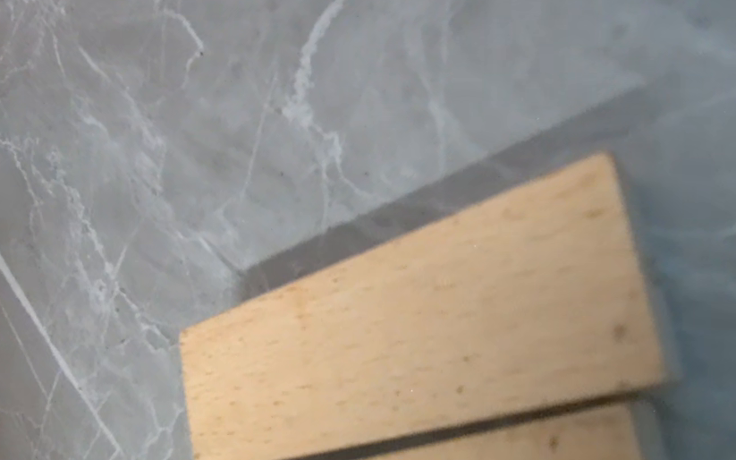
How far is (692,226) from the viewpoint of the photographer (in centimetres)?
7.6

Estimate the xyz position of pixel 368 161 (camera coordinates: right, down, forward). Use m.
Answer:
(0.000, -0.010, 0.106)

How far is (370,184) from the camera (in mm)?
105

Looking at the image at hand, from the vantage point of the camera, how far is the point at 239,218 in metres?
0.12

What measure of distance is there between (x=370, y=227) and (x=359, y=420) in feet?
0.11

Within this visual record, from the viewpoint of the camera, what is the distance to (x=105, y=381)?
0.459 feet

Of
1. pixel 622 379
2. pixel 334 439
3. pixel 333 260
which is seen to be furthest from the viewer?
pixel 333 260

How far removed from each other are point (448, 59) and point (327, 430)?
0.06 meters

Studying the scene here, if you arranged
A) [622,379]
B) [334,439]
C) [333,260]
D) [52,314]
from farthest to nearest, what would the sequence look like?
[52,314]
[333,260]
[334,439]
[622,379]

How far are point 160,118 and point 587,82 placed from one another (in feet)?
0.31

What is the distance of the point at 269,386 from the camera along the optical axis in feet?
0.30

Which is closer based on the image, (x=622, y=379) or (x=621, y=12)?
(x=622, y=379)

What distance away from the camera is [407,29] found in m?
0.11

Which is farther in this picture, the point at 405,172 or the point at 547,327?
the point at 405,172

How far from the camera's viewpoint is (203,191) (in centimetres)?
12.9

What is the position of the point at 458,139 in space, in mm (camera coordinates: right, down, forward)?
(14, -12, 97)

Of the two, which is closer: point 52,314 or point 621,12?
point 621,12

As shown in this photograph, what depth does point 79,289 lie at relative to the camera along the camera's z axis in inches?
5.95

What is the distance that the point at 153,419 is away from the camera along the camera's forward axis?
128 mm

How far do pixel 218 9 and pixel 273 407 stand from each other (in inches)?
3.26

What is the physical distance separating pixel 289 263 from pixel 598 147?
0.06m

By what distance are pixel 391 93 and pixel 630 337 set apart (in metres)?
0.06

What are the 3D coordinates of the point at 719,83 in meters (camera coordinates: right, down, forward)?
(0.042, -0.016, 0.078)
